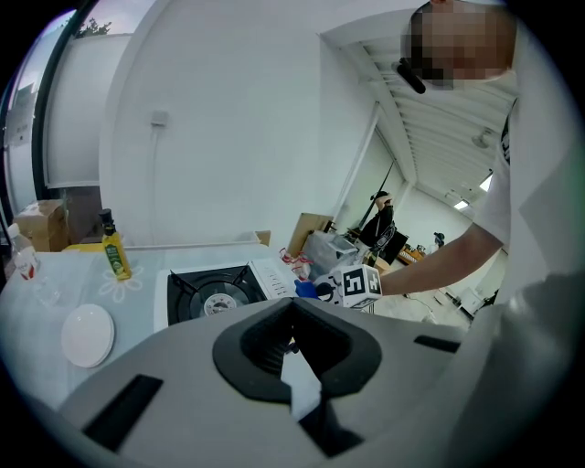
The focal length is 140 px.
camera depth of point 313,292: 333 millimeters
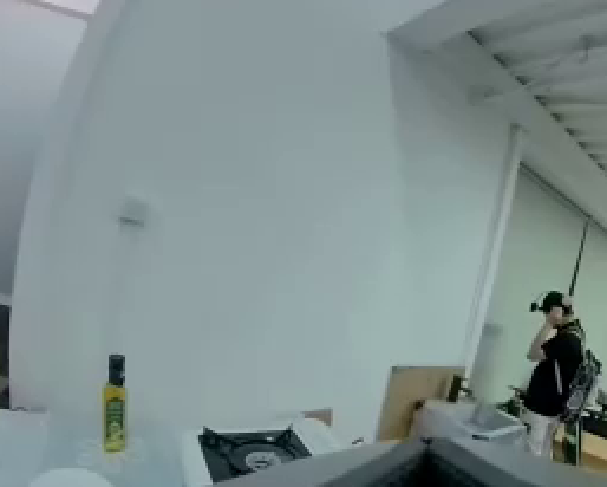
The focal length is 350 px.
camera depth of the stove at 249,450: 669 millimeters
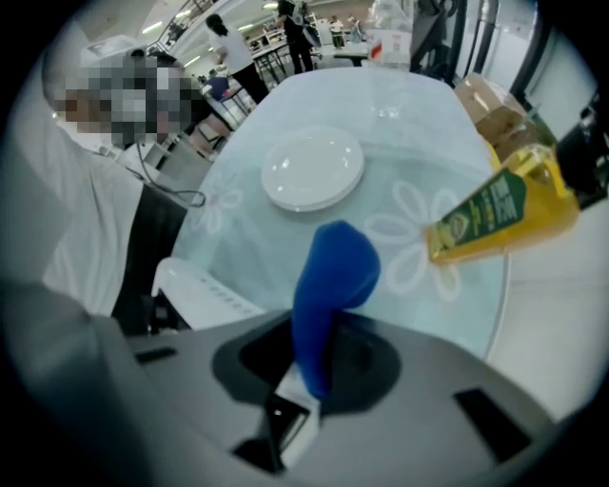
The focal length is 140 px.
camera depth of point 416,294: 132 millimeters
